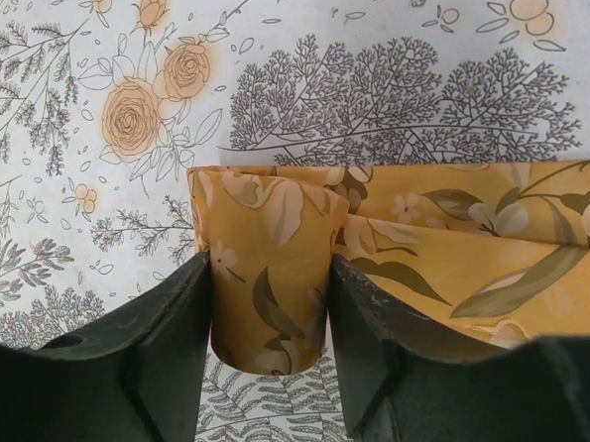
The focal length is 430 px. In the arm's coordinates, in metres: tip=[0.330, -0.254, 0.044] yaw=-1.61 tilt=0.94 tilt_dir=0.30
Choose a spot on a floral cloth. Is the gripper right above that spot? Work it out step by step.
Floral cloth: at (524, 249)
Going straight down, the gripper lands at: (270, 262)
Error right in the image ≈ 0.081 m
Error up in the image ≈ 0.006 m
Image right, in the arm's axes = (cos(yaw), sin(yaw)) = (cos(-1.61), sin(-1.61)) = (-0.039, -0.999)
Image up, in the arm's axes = (-sin(yaw), cos(yaw)) = (0.999, -0.039)
Move = error right * image right + error up * image up = 0.081 * (-0.039, -0.999) + 0.006 * (0.999, -0.039) = (0.003, -0.081) m
Target = tip + move = (0.330, -0.254) + (0.003, -0.081) = (0.333, -0.335) m
Distance to move = sqrt(0.003^2 + (-0.081)^2) = 0.081 m
Lined up (within 0.02 m)? 0.081 >= 0.02, so no
